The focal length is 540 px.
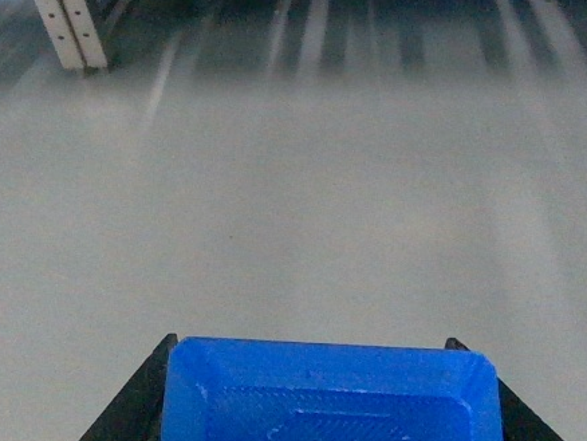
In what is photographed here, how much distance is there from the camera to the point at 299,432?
65 mm

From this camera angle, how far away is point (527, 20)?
1.190 metres

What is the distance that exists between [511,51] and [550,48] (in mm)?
76

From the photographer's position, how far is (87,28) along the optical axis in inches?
43.52

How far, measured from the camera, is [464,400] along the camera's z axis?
71 mm

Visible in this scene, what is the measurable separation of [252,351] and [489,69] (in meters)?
1.128

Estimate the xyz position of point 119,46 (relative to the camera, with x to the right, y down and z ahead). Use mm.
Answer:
(-425, -427, 1296)

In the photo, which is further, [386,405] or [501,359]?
[501,359]

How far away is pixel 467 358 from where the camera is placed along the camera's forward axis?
0.252 feet

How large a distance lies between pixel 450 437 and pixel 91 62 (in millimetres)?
1244

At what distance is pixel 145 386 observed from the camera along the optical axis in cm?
7.8

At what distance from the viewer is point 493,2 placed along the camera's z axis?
1265 millimetres

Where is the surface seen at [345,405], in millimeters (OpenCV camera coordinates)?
(6, 22, 66)

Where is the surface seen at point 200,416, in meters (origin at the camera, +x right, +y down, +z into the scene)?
(-0.013, 0.027, 0.075)

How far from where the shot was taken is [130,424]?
0.075m

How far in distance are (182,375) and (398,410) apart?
31 mm

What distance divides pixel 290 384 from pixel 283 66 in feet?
3.755

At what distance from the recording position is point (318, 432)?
0.065 meters

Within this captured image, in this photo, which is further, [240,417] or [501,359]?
[501,359]

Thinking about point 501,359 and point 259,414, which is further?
point 501,359
